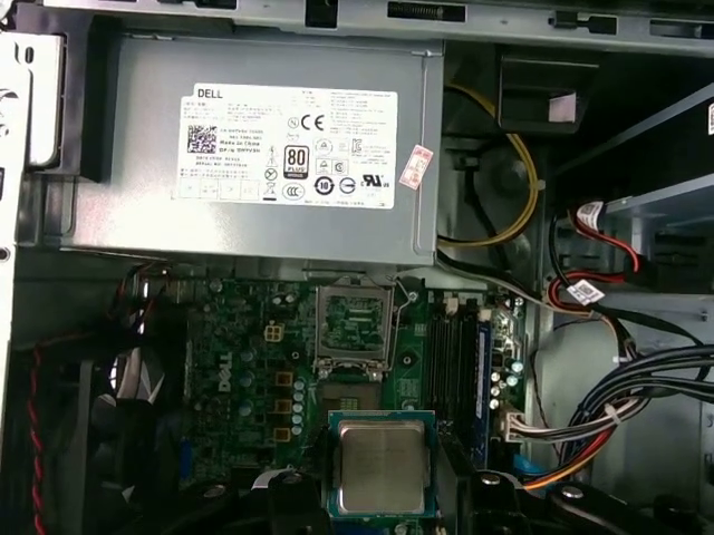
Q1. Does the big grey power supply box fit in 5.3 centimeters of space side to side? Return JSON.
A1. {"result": false}

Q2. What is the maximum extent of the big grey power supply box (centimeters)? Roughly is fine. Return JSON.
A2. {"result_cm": 12}

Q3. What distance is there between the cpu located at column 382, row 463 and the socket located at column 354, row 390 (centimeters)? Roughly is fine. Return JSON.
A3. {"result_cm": 15}

